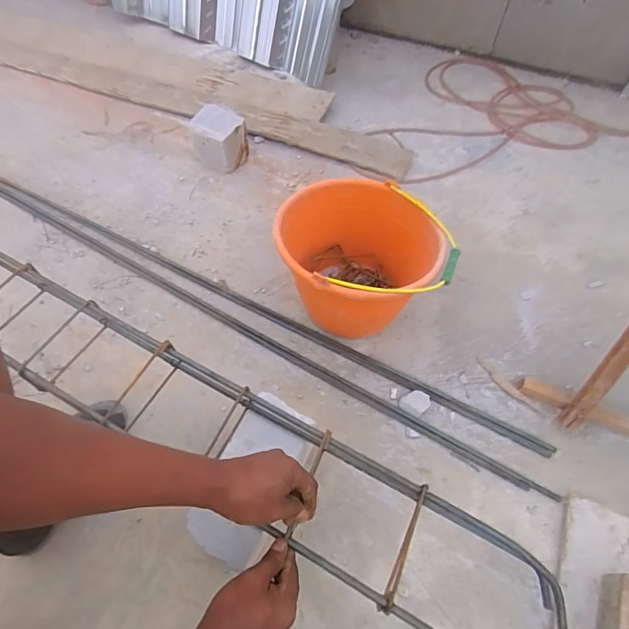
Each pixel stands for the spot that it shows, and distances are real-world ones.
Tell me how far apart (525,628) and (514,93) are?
153.4 centimetres

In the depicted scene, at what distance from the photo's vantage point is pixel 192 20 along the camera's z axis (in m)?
1.98

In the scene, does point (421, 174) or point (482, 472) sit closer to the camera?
point (482, 472)

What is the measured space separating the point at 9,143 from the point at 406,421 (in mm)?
1537

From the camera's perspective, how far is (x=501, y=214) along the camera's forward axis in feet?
3.63

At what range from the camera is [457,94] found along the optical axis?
1.44 m

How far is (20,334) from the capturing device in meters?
0.89

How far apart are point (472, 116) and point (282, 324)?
1048mm

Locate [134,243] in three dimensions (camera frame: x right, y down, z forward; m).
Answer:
(-0.470, -0.186, 1.050)

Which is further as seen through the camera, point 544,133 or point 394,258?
point 544,133

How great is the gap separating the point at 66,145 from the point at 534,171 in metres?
1.51

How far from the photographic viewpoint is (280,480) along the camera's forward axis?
1.340 ft

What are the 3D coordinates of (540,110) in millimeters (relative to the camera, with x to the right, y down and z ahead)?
(768, -692, 1365)

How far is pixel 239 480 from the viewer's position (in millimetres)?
384

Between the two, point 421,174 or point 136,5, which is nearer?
point 421,174

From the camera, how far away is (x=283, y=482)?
1.347 ft

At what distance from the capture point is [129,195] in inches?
46.50

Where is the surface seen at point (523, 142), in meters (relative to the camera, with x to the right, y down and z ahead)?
(0.674, -0.554, 1.296)

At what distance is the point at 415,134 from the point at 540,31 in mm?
664

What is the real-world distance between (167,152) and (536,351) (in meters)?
1.21

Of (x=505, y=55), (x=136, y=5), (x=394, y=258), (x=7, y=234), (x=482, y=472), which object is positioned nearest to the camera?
(x=482, y=472)

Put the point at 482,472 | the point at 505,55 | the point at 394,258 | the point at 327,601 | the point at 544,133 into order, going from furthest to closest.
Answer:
the point at 505,55 > the point at 544,133 > the point at 394,258 > the point at 482,472 > the point at 327,601

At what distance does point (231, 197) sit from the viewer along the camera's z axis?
3.849 feet
